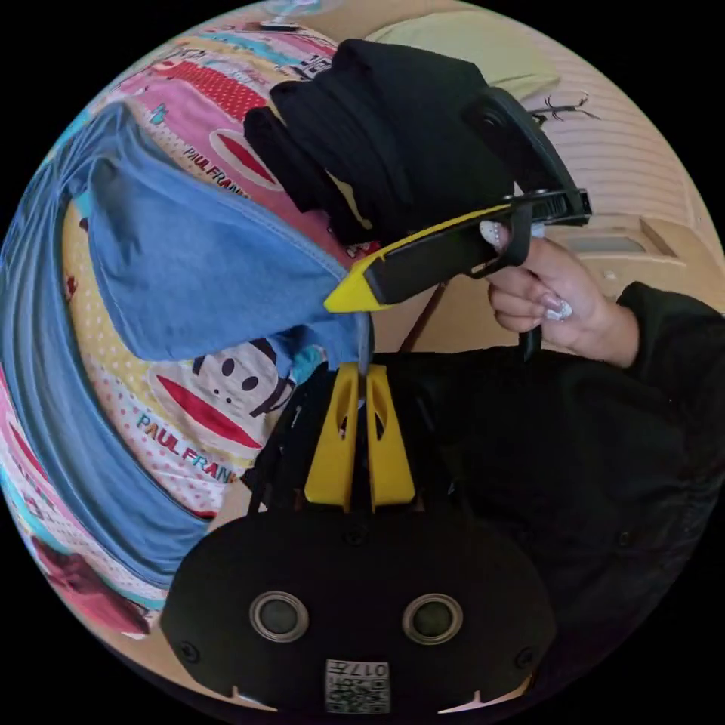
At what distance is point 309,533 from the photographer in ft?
0.15

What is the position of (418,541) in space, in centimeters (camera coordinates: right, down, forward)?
(1.4, 4.5, 4.4)

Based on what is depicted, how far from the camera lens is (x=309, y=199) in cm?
26.9

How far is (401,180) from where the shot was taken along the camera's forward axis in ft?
0.64

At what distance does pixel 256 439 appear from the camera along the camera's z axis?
27.4 centimetres

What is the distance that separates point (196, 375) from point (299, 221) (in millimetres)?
282

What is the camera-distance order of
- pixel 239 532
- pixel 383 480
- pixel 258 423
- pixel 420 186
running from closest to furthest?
pixel 239 532
pixel 383 480
pixel 420 186
pixel 258 423

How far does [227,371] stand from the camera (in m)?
0.25

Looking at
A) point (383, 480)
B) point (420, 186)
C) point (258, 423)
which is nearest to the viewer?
point (383, 480)

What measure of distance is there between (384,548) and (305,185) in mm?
396

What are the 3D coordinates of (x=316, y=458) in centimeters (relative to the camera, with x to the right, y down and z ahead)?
(-1.8, 3.2, 7.2)

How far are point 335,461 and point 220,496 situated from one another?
312 mm

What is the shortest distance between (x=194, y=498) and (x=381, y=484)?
1.050 feet

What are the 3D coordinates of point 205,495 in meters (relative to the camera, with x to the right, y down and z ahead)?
(-0.227, 0.178, 0.219)

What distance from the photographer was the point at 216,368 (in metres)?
0.24

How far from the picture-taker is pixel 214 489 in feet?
0.77

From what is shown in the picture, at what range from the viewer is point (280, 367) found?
0.29 meters

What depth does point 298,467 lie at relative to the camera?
0.07 metres

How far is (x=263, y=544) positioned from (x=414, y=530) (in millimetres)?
41

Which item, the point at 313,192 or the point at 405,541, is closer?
the point at 405,541

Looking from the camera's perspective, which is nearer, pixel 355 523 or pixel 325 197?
pixel 355 523

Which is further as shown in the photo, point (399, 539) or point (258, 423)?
point (258, 423)
